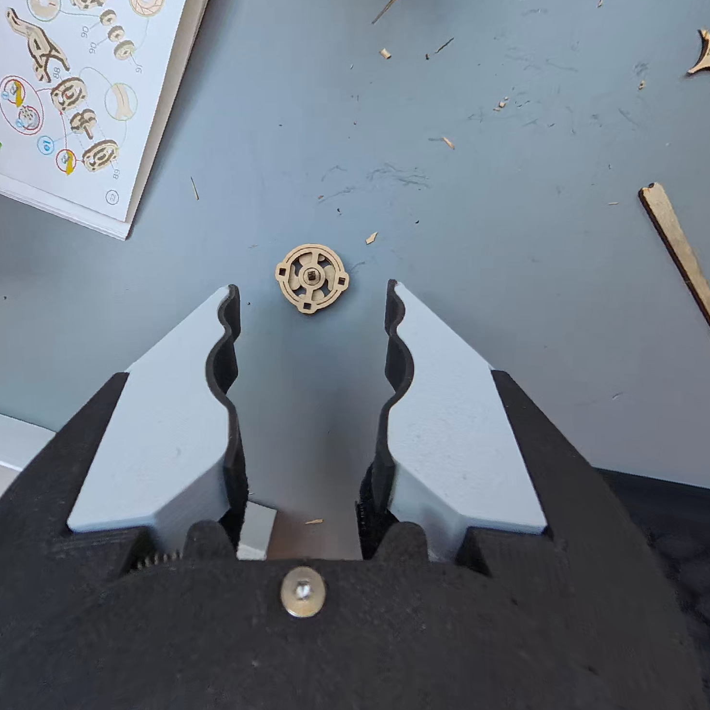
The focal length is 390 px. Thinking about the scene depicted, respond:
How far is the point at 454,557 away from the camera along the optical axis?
71mm

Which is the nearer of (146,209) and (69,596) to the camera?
(69,596)

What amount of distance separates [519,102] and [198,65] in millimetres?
145

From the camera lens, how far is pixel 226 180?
0.543ft

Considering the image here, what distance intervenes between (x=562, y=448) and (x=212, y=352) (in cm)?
7.8

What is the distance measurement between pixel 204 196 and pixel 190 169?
1.4cm

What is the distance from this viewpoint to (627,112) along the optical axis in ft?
0.577

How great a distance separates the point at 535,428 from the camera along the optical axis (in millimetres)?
83

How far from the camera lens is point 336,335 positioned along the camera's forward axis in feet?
0.586

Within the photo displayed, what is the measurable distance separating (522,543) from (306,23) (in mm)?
207

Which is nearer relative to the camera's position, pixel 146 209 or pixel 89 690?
pixel 89 690

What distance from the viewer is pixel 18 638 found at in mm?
49

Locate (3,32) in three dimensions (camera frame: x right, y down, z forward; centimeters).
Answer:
(-15.0, -13.9, 13.8)

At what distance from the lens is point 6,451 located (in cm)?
14.7

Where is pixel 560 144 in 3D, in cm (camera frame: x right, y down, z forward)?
(9.0, -9.6, 17.6)

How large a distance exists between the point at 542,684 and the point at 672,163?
0.706 ft

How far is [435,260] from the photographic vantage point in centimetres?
17.8

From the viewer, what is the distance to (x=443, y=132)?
6.73 inches

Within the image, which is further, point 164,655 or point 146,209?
point 146,209

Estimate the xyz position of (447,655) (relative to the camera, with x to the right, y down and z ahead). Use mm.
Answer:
(10, 34, 50)
